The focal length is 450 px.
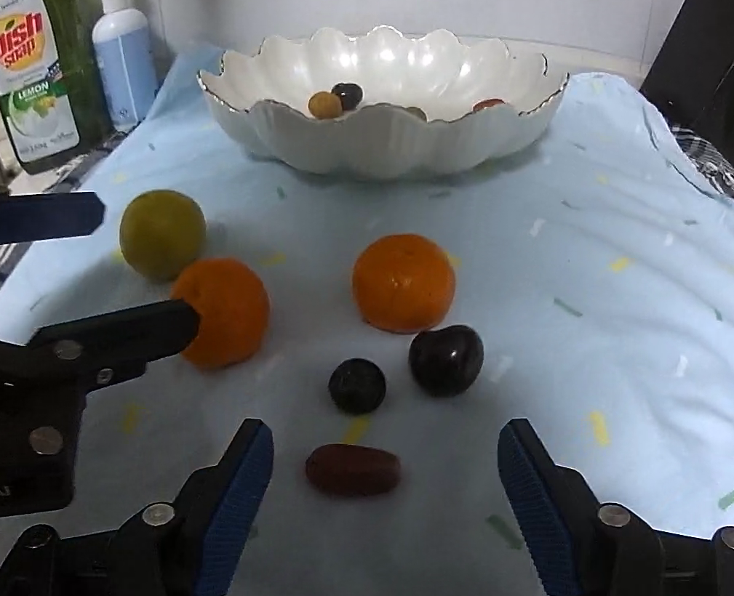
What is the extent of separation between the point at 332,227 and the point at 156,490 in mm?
168

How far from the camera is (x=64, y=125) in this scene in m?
0.343

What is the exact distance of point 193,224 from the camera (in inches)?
8.50

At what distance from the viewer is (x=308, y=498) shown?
0.463 ft

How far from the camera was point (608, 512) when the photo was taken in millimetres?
71

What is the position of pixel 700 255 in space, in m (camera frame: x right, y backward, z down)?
(0.216, -0.232, -0.029)

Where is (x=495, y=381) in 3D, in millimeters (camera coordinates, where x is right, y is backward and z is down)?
(52, -174, 34)

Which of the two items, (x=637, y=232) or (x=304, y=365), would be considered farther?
(x=637, y=232)

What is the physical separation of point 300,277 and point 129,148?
0.258 m

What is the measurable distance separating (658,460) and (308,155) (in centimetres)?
24.1

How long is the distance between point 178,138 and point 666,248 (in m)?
0.406

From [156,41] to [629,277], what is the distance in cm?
50.2

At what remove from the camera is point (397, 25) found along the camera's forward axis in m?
0.425

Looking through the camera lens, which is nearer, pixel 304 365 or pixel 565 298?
pixel 304 365

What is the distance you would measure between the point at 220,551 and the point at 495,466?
0.343ft

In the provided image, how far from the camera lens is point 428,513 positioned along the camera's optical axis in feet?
0.445

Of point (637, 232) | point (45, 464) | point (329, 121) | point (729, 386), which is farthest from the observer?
point (637, 232)

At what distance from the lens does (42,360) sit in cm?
8.1

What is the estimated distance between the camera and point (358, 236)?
0.807 ft

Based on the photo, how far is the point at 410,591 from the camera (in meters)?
0.116

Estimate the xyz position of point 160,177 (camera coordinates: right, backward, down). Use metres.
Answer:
(-0.159, -0.310, -0.092)

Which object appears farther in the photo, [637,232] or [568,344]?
[637,232]

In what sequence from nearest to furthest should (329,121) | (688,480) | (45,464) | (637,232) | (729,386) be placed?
(45,464) < (688,480) < (729,386) < (329,121) < (637,232)
